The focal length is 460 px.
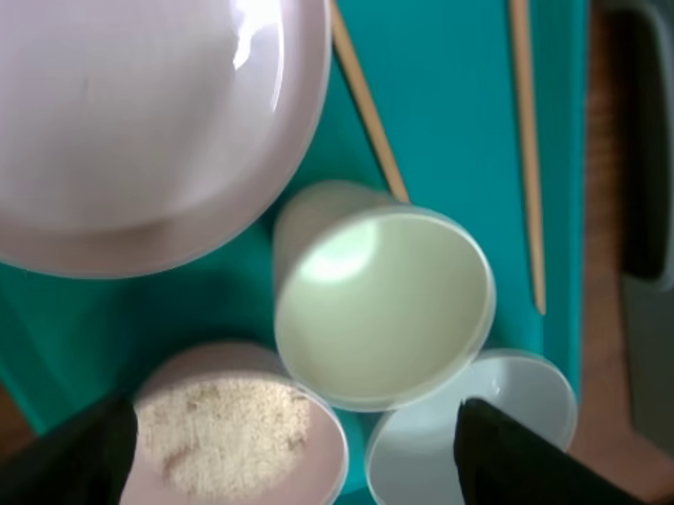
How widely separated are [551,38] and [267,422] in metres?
0.24

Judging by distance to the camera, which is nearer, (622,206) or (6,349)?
(6,349)

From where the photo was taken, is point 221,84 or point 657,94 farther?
point 657,94

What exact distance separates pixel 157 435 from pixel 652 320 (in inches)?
11.53

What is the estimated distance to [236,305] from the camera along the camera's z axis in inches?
9.21

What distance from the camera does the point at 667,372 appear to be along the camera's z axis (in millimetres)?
294

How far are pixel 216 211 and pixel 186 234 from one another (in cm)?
1.8

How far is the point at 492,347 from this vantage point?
0.944 ft

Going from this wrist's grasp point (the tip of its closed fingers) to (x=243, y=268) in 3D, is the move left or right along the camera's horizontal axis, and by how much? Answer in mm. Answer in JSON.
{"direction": "left", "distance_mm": 38}

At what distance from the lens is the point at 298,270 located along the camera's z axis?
0.463ft

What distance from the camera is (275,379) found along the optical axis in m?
0.21

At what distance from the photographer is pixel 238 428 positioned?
0.25 meters

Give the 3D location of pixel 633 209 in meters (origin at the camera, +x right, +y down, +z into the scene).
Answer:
(0.170, -0.025, 0.277)

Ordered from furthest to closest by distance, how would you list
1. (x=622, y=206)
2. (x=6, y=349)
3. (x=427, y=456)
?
1. (x=427, y=456)
2. (x=622, y=206)
3. (x=6, y=349)

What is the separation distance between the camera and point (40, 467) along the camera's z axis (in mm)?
60

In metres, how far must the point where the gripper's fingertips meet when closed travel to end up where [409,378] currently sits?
0.08

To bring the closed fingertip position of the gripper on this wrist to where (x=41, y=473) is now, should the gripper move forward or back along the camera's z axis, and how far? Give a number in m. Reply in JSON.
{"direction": "back", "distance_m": 0.035}

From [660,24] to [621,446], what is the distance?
0.30 m

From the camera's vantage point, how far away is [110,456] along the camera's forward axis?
0.271 ft

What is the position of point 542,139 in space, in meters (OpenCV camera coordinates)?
(0.103, -0.057, 0.239)

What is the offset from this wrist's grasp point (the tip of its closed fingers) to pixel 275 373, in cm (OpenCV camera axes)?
(-2.0, 2.4, 12.1)

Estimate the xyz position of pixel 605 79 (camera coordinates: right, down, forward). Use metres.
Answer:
(0.134, -0.087, 0.239)

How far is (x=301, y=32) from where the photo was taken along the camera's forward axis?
185 mm

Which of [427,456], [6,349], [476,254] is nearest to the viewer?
[476,254]

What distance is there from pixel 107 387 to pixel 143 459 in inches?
1.76

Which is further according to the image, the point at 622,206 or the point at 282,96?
the point at 622,206

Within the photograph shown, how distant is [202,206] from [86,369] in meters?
0.11
